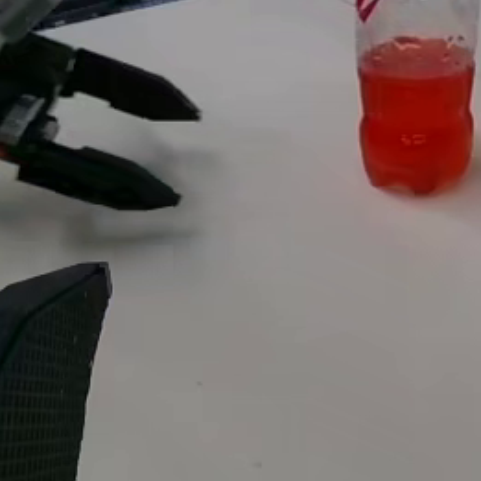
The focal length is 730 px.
[request] Before I do anything, I need to know how wide the red-orange drink at (415, 82) is.
[reply] ~5.4 cm
